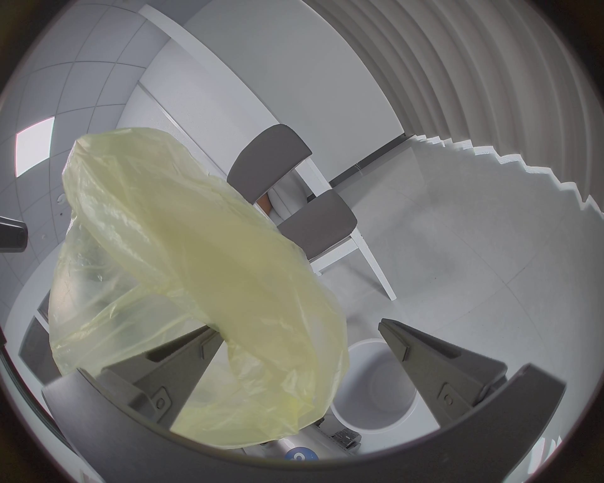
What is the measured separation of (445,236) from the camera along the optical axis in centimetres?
61.0

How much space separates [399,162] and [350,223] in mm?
1408

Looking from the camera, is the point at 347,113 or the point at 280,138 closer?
the point at 280,138

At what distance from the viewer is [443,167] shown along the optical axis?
34.56 inches

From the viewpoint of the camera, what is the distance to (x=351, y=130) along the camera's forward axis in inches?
60.60

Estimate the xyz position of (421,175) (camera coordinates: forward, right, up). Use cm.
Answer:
(99.6, 88.5, 49.2)

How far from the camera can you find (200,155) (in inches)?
66.24

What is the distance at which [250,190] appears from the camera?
2.327 ft

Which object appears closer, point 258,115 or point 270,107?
point 258,115

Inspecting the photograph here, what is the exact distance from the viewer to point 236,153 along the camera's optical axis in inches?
66.07

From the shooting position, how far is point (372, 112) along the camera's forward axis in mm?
1404

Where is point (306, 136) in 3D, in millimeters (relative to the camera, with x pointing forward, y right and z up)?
(1604, 52, 1166)

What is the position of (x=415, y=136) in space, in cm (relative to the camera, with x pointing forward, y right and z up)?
(145.2, 131.8, 122.7)

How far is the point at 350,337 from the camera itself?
2.047 ft

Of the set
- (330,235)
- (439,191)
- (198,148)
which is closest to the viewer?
(330,235)

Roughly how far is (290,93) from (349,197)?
1.271 meters

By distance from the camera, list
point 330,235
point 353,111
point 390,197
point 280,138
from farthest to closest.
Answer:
point 353,111
point 390,197
point 280,138
point 330,235

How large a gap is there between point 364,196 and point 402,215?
0.496 metres

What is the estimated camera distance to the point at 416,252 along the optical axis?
67.8cm

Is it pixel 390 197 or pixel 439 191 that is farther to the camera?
pixel 390 197

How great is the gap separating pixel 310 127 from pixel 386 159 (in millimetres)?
894

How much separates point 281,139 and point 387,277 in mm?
772

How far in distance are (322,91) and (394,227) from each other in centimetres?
158.2
